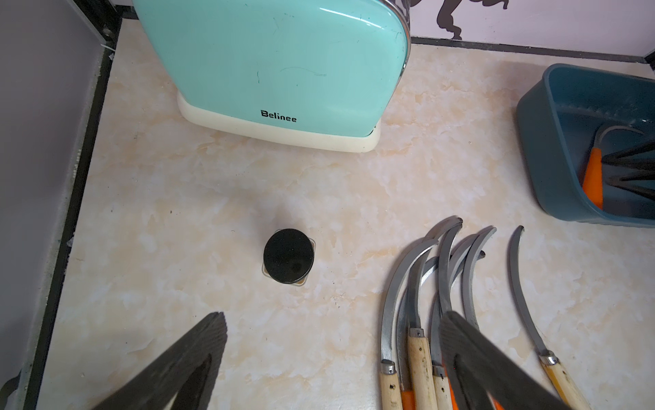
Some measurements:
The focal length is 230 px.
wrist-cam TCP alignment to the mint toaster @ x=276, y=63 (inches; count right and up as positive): -2, +4
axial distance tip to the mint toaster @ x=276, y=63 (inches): 7
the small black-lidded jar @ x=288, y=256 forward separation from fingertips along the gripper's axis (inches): 3
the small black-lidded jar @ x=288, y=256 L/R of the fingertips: left
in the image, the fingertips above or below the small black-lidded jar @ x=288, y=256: below
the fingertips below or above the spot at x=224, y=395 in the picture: above
